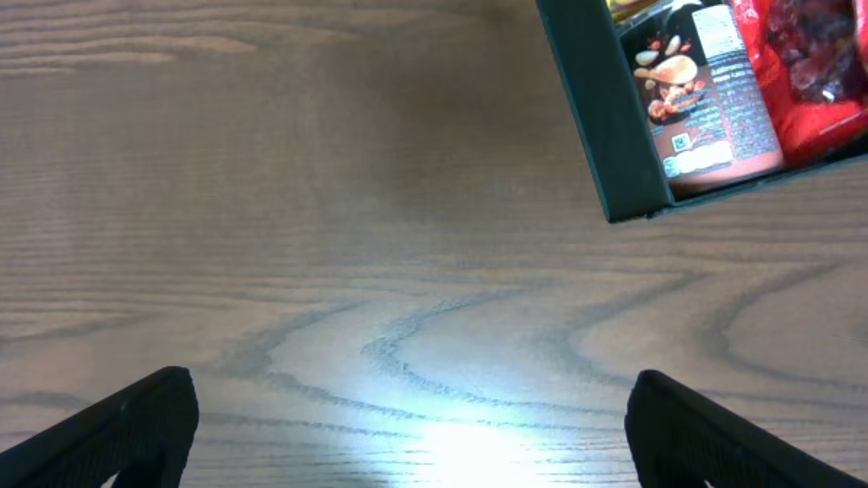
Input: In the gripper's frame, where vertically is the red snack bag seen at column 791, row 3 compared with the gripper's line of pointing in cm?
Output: 6.9 cm up
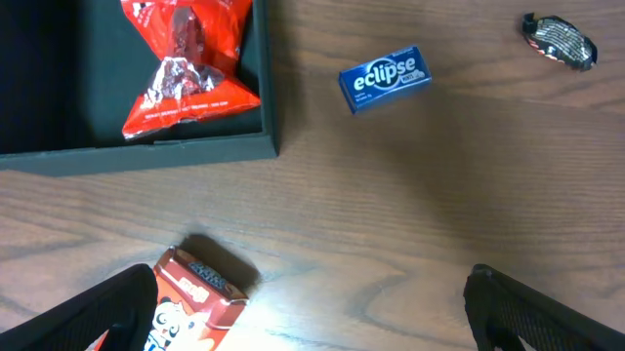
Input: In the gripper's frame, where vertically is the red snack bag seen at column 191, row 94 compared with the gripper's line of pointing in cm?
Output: 2.6 cm up
